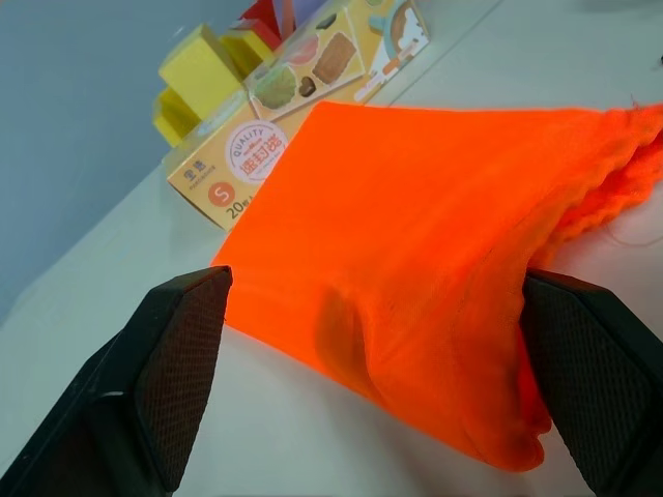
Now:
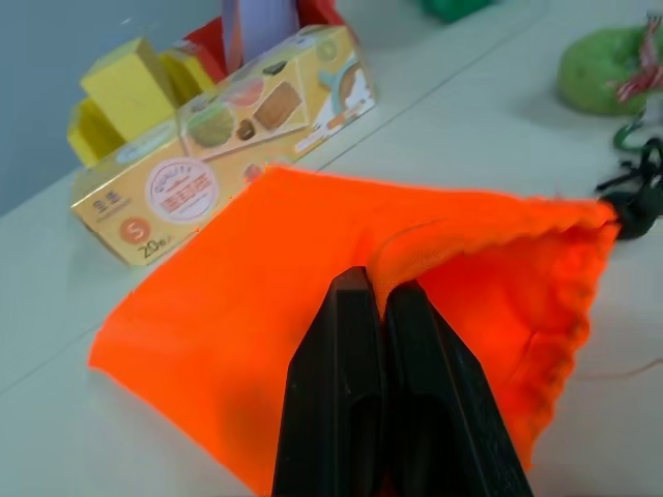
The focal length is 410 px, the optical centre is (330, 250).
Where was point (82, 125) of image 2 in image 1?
[164, 113]
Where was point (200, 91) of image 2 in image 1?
[260, 61]
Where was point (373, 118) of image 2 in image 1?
[428, 55]
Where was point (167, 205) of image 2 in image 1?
[245, 167]
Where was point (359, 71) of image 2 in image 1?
[409, 10]
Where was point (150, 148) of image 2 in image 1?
[225, 117]
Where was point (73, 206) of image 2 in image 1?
[168, 178]
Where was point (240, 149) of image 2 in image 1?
[304, 106]
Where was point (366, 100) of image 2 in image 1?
[419, 39]
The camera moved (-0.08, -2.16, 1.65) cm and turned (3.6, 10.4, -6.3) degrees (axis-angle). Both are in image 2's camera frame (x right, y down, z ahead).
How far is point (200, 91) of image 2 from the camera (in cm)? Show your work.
Same point in image 1: (260, 61)
Lens distortion: small
Corrected for the turn = (260, 61) rotated by (-3.6, -10.4, 6.3) degrees = (204, 73)
Shift in y = 73 − 91 = -18 px
Pixels from centre = 73 − 250 = -177 px
Depth = (focal length × move down − pixels from centre × move ahead) / shift = (410 × (-2.16) − (-177) × 1.65) / (-18) = (-885.6 − (-292.05)) / (-18) = -593.55 / (-18) = 33.0 cm
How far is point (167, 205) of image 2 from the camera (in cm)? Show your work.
Same point in image 1: (245, 167)
Lens distortion: small
Corrected for the turn = (245, 167) rotated by (-3.6, -10.4, 6.3) degrees = (174, 176)
Shift in y = 176 − 205 = -29 px
Pixels from centre = 176 − 250 = -74 px
Depth = (focal length × move down − pixels from centre × move ahead) / shift = (410 × (-2.16) − (-74) × 1.65) / (-29) = (-885.6 − (-122.1)) / (-29) = -763.5 / (-29) = 26.3 cm
